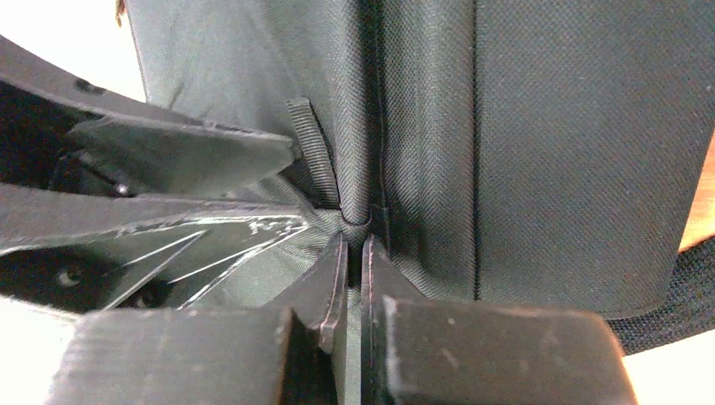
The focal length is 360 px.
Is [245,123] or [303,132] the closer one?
[303,132]

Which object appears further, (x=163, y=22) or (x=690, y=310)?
(x=163, y=22)

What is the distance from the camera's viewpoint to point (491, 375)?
0.03m

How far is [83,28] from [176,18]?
677 millimetres

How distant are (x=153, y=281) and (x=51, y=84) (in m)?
0.08

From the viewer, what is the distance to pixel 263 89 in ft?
0.54

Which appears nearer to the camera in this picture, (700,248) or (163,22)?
(700,248)

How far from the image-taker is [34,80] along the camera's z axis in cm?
11.7

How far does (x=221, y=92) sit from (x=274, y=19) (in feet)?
0.20

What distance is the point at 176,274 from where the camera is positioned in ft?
0.46

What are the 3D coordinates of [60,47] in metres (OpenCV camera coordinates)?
(-0.547, -0.285, 0.667)

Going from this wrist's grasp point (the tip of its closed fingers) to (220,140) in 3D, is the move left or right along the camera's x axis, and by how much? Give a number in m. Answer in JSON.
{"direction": "left", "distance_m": 0.047}

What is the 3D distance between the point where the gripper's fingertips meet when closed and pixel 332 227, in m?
0.008

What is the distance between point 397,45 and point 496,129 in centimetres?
3.9

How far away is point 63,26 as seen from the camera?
67.2 cm

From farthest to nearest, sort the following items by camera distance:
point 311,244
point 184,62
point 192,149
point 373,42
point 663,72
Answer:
point 184,62
point 311,244
point 192,149
point 373,42
point 663,72

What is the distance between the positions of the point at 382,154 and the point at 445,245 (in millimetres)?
38

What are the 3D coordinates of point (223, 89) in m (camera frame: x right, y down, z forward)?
(-0.069, -0.059, 0.191)

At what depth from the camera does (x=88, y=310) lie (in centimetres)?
12.0

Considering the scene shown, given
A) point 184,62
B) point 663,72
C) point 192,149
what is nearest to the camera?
point 663,72

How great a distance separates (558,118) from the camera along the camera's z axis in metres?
0.10

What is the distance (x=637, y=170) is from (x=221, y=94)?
18.4 centimetres

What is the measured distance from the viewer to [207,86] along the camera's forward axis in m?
0.20

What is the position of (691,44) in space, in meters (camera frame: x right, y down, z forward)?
(0.081, -0.037, 0.086)

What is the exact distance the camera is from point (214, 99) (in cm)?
20.0

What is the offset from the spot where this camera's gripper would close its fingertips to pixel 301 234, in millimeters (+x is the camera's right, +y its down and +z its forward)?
(-18, -2, 18)

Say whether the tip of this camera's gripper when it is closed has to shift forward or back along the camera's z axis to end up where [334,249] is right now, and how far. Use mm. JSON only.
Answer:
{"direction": "back", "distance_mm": 28}
